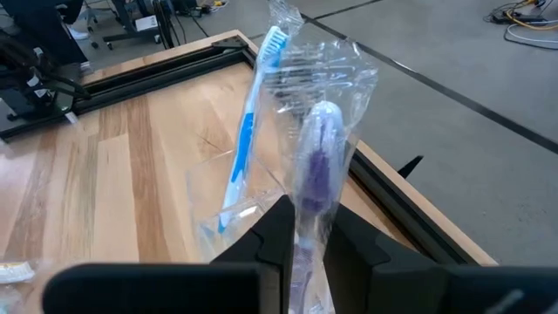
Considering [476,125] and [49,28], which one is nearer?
[49,28]

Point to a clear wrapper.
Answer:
[318,166]

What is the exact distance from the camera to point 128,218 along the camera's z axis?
30.4 centimetres

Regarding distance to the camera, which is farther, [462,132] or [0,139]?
[462,132]

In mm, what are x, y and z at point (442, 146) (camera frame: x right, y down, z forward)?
(868, -56, 1491)

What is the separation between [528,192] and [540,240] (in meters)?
0.243

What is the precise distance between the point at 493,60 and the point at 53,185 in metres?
2.585

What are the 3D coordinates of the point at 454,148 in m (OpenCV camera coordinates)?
(0.922, -0.046, 1.472)

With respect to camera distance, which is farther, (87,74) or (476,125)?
(476,125)

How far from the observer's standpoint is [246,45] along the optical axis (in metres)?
0.541

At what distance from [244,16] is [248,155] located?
346.7 centimetres

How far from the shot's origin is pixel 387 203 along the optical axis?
0.879 ft

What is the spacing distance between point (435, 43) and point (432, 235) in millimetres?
2574

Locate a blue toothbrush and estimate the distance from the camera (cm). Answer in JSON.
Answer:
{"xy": [248, 131], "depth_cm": 22.5}

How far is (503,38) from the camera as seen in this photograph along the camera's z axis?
2226 millimetres

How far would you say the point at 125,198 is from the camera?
0.325m

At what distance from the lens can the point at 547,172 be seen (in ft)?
4.287

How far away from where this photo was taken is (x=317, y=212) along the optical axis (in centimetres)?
8.9

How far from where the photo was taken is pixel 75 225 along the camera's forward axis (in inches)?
12.03
